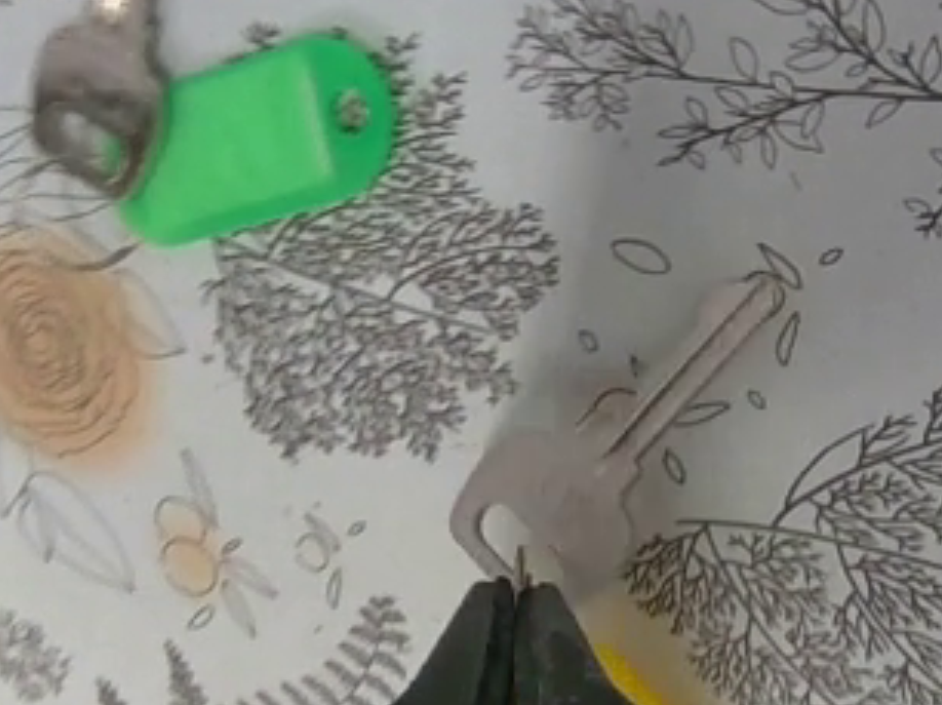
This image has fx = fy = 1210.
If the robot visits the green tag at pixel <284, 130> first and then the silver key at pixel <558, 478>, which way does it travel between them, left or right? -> right
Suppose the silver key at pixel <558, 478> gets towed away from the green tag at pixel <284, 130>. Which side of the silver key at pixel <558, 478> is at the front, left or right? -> right
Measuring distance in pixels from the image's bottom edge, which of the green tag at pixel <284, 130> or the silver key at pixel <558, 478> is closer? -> the silver key
